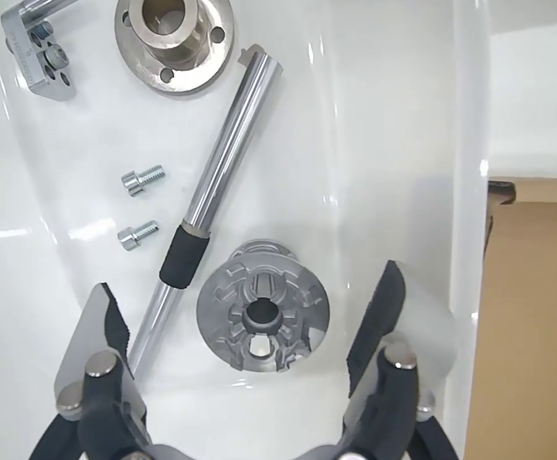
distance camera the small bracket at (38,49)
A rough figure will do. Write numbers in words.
Thirteen centimetres.

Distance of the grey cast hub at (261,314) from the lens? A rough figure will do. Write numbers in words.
Eleven centimetres.

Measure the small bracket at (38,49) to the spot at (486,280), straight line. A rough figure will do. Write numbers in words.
Twenty-eight centimetres.

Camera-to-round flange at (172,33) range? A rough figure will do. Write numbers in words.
Thirteen centimetres.

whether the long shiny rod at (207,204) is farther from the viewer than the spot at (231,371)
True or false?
False.

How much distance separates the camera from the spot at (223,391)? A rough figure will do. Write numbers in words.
Twenty centimetres.

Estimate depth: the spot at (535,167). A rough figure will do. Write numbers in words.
Seventeen centimetres.

